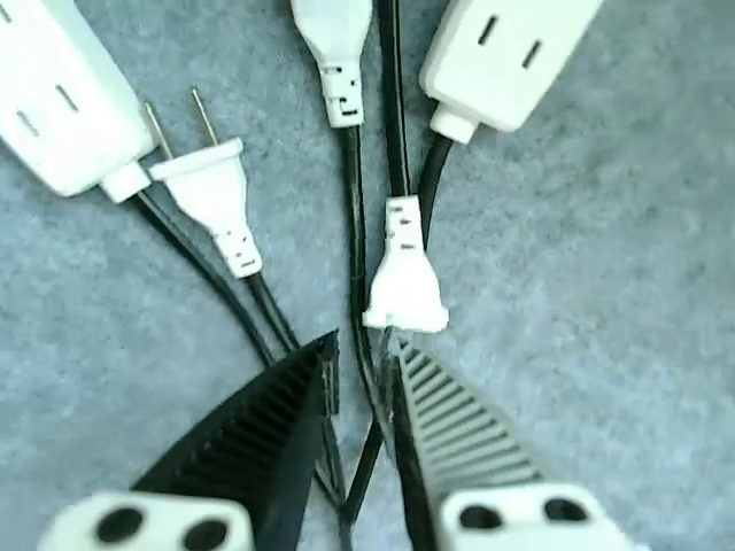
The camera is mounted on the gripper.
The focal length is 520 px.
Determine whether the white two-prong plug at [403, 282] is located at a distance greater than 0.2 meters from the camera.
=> no
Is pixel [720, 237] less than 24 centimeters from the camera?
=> yes
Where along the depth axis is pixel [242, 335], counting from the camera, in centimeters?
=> The depth is 16.6 centimeters.
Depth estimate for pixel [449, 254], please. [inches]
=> 6.3 inches.
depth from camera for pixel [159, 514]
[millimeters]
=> Approximately 72 millimeters.
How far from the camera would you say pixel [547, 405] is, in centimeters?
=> Around 17.7 centimeters.
